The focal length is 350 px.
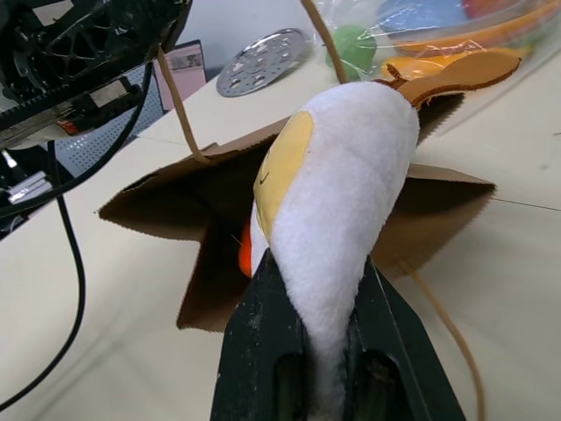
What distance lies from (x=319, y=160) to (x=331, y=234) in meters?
0.016

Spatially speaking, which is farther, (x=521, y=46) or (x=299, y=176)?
(x=521, y=46)

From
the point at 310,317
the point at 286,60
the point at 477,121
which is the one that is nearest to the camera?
the point at 310,317

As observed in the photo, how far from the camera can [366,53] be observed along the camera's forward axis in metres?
0.454

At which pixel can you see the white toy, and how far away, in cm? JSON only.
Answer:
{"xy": [337, 194], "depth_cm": 6.7}

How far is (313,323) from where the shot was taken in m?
0.061

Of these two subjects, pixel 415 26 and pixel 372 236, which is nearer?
pixel 372 236

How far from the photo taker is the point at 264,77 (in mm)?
622

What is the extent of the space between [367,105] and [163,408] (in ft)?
0.863

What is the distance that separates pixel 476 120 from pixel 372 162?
0.315m

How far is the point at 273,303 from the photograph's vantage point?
6.3cm

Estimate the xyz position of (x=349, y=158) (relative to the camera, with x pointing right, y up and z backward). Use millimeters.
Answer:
(15, 11, -70)

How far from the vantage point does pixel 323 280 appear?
0.062m

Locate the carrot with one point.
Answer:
(246,254)

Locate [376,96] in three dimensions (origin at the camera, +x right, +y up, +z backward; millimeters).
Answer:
(24, 27, -81)

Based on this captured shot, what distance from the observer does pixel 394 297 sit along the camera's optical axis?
0.064m

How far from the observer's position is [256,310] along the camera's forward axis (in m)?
0.063

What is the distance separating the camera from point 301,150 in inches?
2.95
